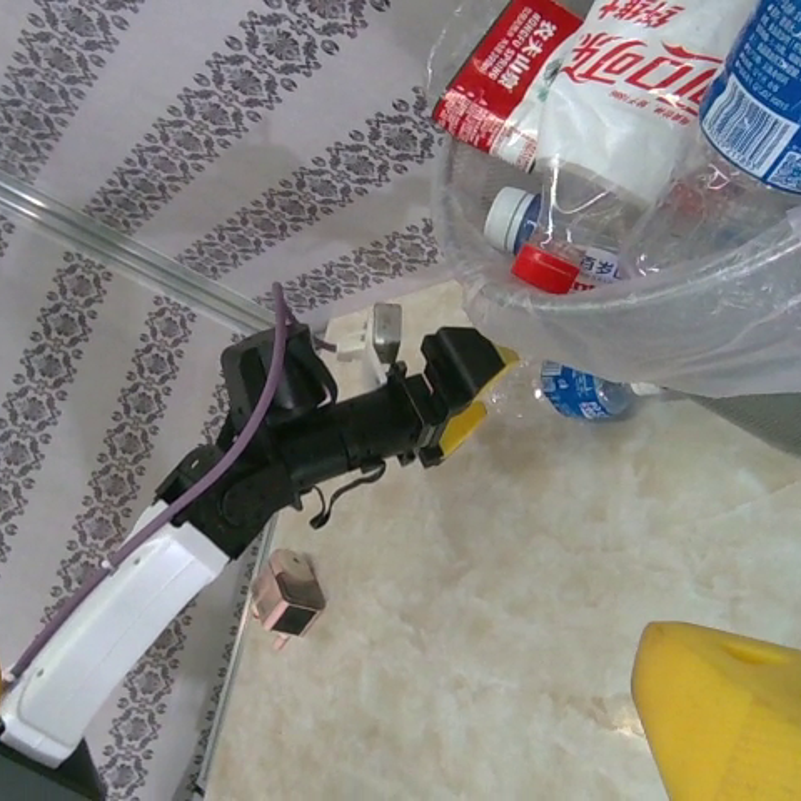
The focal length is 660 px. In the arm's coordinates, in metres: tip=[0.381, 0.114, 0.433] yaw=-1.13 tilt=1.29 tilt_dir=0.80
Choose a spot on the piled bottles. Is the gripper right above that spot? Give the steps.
Piled bottles: at (646, 67)
Spot straight below the gripper: right of the picture
Gap right in the picture ≈ 0.065 m, ignoring height (the point only appears left of the landing spot because of the viewpoint)
Gap up in the picture ≈ 0.239 m
Picture right, in the arm's axes = (cos(yaw), sin(yaw)) = (cos(-1.13), sin(-1.13)) = (0.427, -0.904)
Picture up, in the arm's axes = (-sin(yaw), cos(yaw)) = (0.904, 0.427)
Move = gap right * picture right + gap up * picture up = 0.065 * (0.427, -0.904) + 0.239 * (0.904, 0.427) = (0.244, 0.043) m
Goal = tip + move = (0.381, 0.114) + (0.244, 0.043) = (0.625, 0.157) m
Length of the move = sqrt(0.244^2 + 0.043^2) = 0.248 m
Lined up (within 0.02 m)? 0.248 >= 0.02, so no
